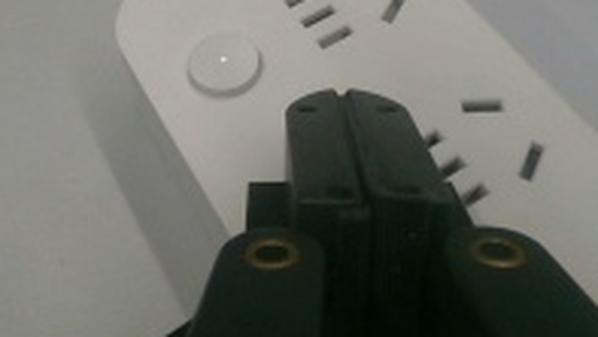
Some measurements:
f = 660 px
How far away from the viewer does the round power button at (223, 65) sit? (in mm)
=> About 133mm
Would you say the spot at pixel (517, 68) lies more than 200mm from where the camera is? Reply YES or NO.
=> NO
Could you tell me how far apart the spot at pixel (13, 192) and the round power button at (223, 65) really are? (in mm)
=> About 64mm
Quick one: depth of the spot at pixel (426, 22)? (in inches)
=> About 5.4in
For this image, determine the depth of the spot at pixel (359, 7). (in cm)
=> About 14.0cm
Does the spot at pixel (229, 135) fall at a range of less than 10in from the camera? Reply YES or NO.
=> YES
